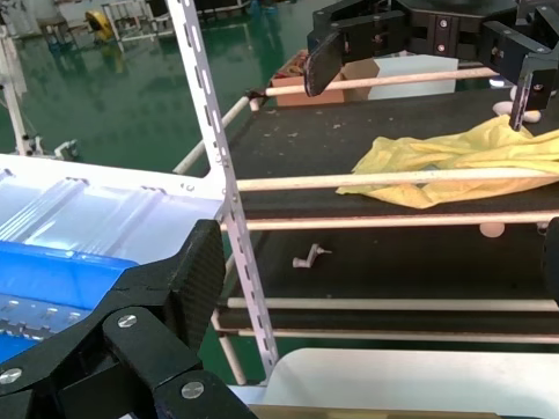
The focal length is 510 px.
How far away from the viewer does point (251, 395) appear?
738 mm

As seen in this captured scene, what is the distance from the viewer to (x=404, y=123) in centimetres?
146.7

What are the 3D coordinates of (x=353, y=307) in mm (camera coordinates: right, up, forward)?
(208, -271, 1385)

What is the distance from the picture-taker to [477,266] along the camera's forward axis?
139.8cm

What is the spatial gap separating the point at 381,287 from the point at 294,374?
70.5cm

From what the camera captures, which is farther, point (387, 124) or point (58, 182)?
point (387, 124)

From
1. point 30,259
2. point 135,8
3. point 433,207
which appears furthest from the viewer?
point 135,8

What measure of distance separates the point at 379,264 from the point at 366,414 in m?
0.880

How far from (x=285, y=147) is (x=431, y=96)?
21.49 inches

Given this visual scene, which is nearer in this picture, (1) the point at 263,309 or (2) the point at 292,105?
(1) the point at 263,309

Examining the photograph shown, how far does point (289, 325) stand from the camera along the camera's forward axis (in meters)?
1.429

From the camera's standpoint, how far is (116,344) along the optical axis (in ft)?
0.347

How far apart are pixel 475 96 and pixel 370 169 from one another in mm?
578

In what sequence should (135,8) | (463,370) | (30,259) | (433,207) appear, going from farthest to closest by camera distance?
(135,8) → (433,207) → (463,370) → (30,259)

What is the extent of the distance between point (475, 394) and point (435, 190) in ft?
1.656

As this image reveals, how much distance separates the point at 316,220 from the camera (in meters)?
1.189

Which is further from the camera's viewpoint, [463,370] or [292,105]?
[292,105]

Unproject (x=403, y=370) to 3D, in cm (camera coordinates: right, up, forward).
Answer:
(18.7, -24.4, 74.0)

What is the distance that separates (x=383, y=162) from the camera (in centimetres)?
123.1

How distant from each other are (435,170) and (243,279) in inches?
21.97

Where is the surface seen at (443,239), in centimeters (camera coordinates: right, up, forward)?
(51.9, -9.3, 153.6)

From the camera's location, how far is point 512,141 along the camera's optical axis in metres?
1.112

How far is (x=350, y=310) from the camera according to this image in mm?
1408
